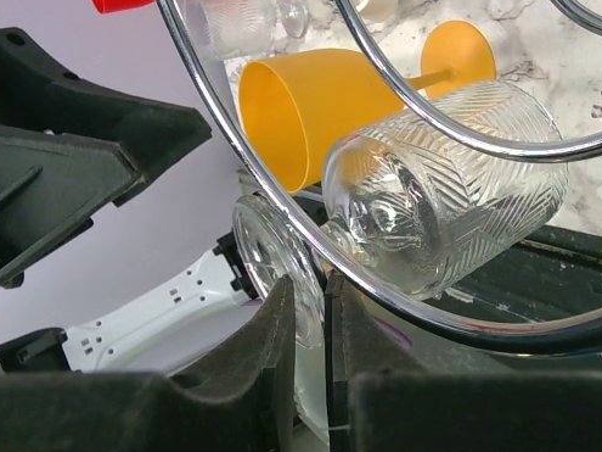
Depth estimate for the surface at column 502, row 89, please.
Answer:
Approximately 184 millimeters.
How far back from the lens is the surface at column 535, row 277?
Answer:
Somewhere near 367 millimeters.
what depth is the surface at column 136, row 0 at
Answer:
It's roughly 573 millimeters from the lens.
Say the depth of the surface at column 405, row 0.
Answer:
About 382 millimeters from the camera.
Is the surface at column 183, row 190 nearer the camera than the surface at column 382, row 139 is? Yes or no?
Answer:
no
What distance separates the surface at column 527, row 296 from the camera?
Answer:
Somewhere near 381 millimeters.
